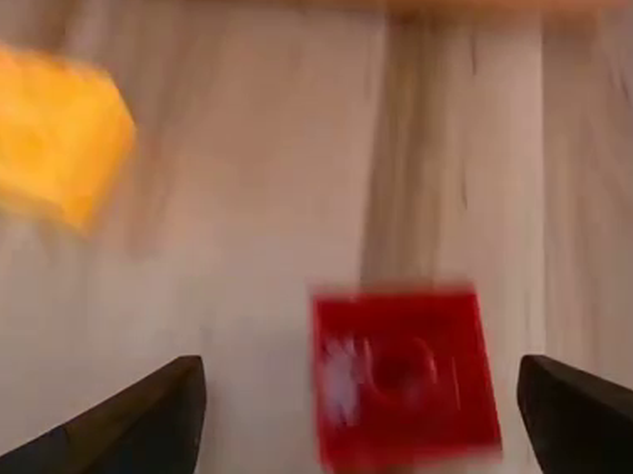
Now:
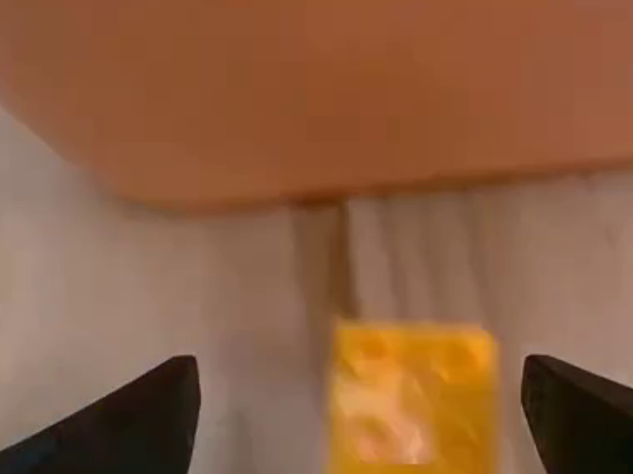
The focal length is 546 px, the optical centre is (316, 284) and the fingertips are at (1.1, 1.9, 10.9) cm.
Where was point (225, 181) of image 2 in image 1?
out of view
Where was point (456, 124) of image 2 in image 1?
out of view
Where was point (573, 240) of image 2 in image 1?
[265, 60]
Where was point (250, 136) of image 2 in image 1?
out of view
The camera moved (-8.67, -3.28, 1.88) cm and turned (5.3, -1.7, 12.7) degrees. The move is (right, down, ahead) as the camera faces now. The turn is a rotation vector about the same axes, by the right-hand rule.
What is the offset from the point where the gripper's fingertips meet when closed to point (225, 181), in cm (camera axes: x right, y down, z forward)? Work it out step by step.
Same point in image 1: out of view, so can't triangulate
Depth by eye ~ 13.3 cm
Right of the camera = (x - centre x) * depth / focal length = (225 - 316) * 13.3 / 546 = -2.2 cm
Down from the camera = (y - centre y) * depth / focal length = (181 - 284) * 13.3 / 546 = -2.5 cm
Offset = (right, down, depth) - fingertips = (-2.2, -2.5, 13.3) - (1.1, 1.9, 10.9) = (-3.3, -4.4, 2.4) cm
Between the fingers? no
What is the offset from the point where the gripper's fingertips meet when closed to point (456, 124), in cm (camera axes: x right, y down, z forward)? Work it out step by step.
Same point in image 1: out of view, so can't triangulate
Depth by eye ~ 12.0 cm
Right of the camera = (x - centre x) * depth / focal length = (456 - 316) * 12.0 / 546 = 3.1 cm
Down from the camera = (y - centre y) * depth / focal length = (124 - 284) * 12.0 / 546 = -3.5 cm
Offset = (right, down, depth) - fingertips = (3.1, -3.5, 12.0) - (1.1, 1.9, 10.9) = (2.0, -5.4, 1.1) cm
Between the fingers? no
